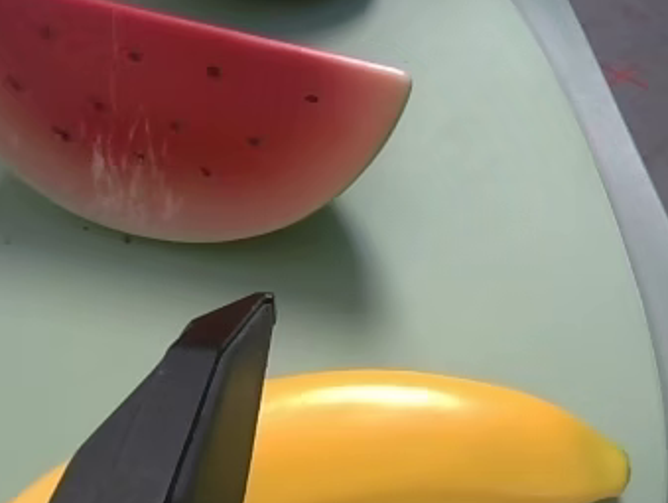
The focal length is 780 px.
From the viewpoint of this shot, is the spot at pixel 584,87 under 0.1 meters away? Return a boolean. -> false
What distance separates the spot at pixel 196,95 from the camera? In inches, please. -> 8 inches
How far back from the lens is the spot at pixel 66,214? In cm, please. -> 25 centimeters
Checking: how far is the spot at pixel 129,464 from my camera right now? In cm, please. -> 8 centimeters
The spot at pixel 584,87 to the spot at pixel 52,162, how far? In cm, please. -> 18 centimeters
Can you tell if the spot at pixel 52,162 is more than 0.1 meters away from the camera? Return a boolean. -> true
